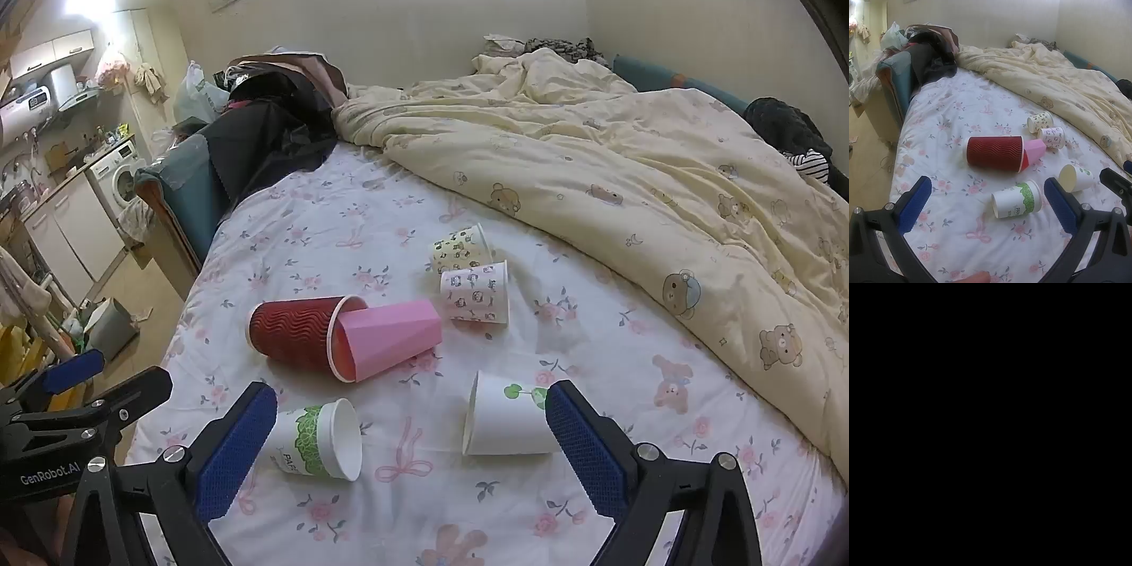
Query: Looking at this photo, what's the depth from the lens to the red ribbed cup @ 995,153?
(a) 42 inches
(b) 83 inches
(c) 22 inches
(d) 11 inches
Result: (d) 11 inches
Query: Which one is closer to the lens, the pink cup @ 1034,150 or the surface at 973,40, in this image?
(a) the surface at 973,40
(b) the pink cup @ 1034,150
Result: (b) the pink cup @ 1034,150
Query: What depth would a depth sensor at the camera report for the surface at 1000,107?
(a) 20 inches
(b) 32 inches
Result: (a) 20 inches
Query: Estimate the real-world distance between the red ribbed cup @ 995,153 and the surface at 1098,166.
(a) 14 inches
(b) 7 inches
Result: (a) 14 inches
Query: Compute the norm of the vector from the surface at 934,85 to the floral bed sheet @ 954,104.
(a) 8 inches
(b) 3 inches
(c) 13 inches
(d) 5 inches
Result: (a) 8 inches
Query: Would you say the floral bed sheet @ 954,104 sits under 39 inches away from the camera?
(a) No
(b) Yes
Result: (b) Yes
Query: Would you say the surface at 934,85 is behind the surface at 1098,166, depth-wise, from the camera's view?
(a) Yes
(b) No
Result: (a) Yes
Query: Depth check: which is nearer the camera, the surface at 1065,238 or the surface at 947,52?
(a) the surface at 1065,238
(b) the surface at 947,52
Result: (a) the surface at 1065,238
